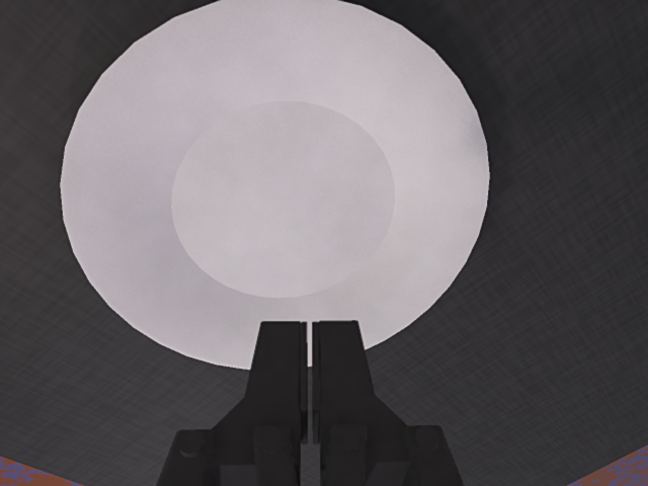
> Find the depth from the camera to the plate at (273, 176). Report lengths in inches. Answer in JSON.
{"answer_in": 8.0}
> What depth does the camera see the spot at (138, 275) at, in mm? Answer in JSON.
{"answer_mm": 210}
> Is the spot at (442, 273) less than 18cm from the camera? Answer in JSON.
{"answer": false}
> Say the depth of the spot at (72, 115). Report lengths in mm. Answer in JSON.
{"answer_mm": 179}
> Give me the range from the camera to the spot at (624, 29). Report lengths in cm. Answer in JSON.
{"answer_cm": 19.4}
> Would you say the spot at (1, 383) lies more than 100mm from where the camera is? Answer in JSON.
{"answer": true}
